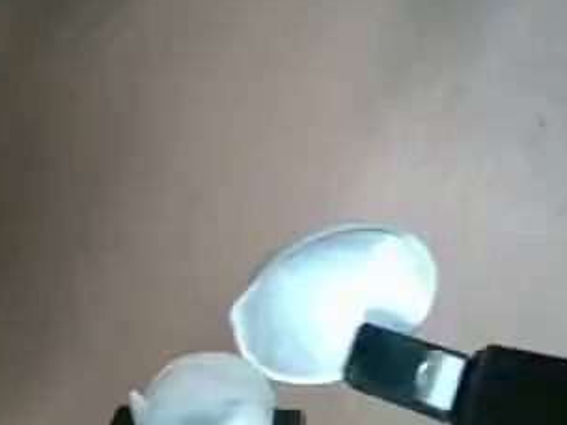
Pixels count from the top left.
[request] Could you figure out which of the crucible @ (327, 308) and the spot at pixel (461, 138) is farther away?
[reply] My answer is the spot at pixel (461, 138).
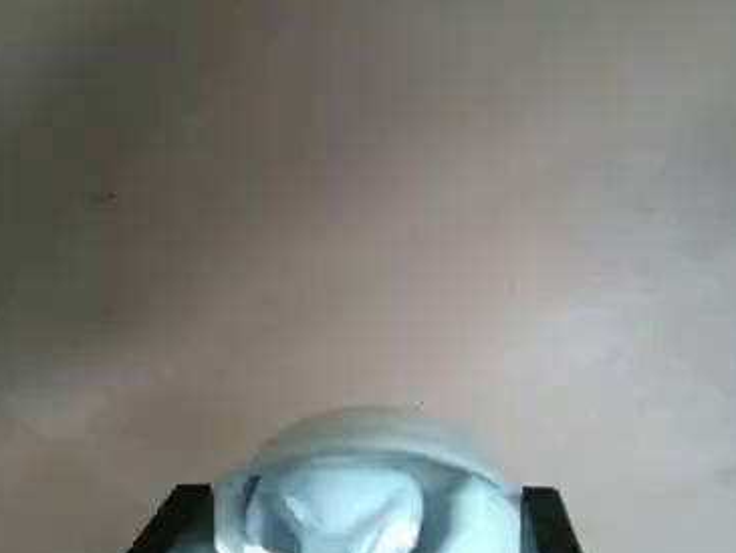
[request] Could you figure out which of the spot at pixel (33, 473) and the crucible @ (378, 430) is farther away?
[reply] My answer is the spot at pixel (33, 473).
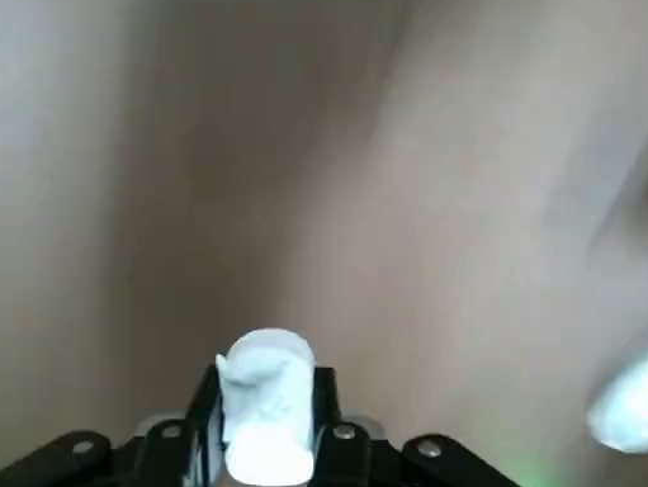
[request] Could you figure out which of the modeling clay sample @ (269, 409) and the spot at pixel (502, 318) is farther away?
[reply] My answer is the spot at pixel (502, 318).
